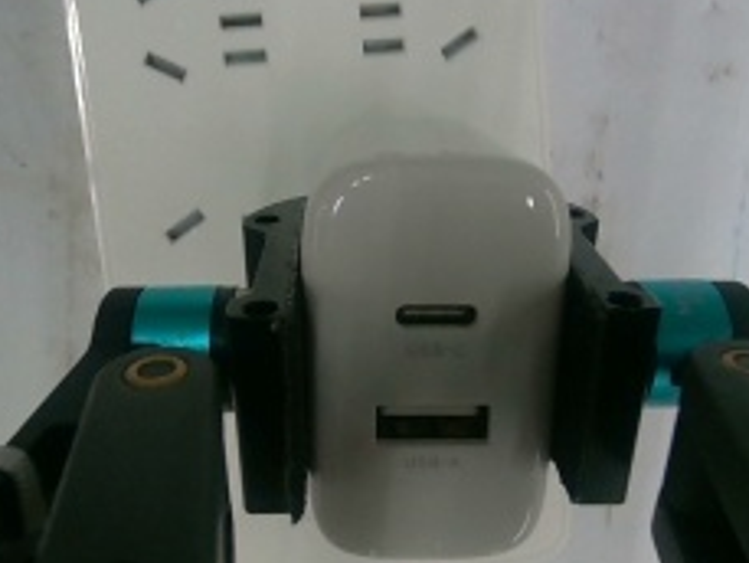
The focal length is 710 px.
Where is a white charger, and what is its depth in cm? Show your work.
Position in the image: (436, 355)
Edges: (438, 155), (438, 558)
Size in the image = 558 - 155 = 403 px
Real size ≈ 5.4 cm
Distance from the camera = focal length · real size / size in the image = 710 · 5.4 / 403 = 9.5 cm
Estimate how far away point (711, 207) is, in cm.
17.4
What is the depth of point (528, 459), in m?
0.096
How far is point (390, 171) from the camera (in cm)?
8.6
